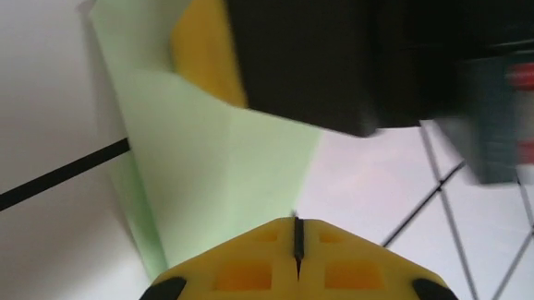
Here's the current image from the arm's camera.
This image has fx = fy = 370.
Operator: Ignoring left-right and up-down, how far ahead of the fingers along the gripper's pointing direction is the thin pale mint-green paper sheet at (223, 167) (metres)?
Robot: 0.039
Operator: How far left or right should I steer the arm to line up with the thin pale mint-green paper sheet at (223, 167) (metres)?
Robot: left 0.027
